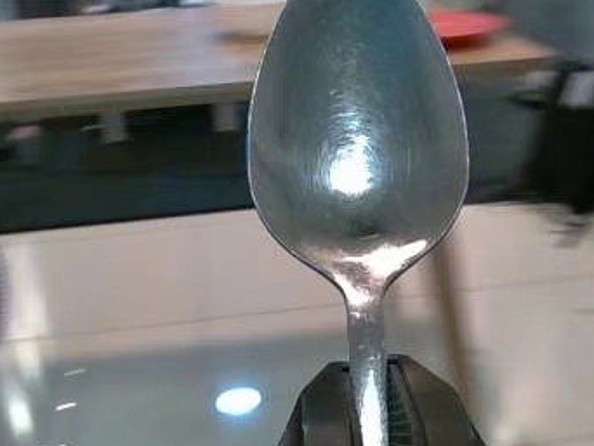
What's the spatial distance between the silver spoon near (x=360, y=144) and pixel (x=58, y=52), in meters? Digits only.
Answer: 0.905
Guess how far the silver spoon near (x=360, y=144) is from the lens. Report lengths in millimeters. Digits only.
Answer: 125
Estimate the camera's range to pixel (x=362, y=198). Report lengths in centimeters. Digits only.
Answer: 12.3
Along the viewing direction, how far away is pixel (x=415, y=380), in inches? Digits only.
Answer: 3.6
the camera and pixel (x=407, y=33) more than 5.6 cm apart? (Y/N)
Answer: Y
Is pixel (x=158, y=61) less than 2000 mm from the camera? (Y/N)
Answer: Y
